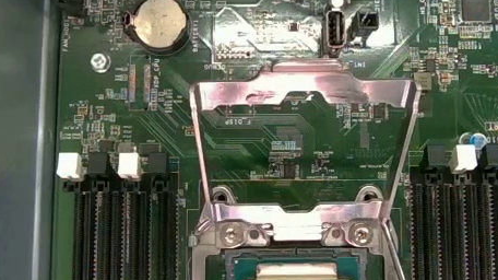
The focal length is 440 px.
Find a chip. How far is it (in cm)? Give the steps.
Pixel: (476, 8)
Edge pixels: (461, 7), (490, 7)
Size in the image = 490 − 461 = 29 px
Actual size ≈ 1.2 cm
Distance from the camera = focal length × actual size / size in the image = 440 × 1.2 / 29 = 18.2 cm
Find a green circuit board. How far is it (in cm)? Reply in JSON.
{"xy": [451, 30], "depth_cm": 16.9}
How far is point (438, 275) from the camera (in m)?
0.157
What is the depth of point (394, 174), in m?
0.163
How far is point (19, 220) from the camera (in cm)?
14.3
